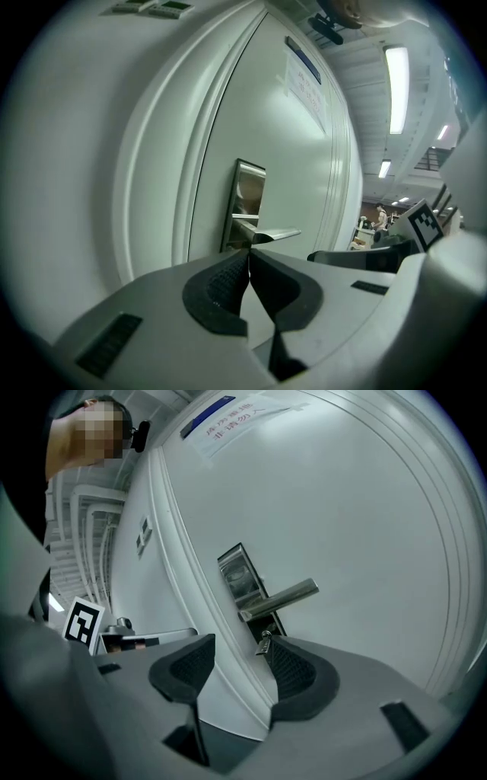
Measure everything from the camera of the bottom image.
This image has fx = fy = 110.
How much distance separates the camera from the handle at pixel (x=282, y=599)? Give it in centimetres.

Roughly 14.8 centimetres.

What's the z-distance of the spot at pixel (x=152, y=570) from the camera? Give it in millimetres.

Roughly 419 millimetres.

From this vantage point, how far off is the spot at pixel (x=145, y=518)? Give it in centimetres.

Roughly 40.6 centimetres.

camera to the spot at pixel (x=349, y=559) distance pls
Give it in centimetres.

Roughly 15.0 centimetres.

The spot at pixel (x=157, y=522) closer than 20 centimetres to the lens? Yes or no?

No.

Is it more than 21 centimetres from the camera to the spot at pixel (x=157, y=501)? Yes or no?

Yes.

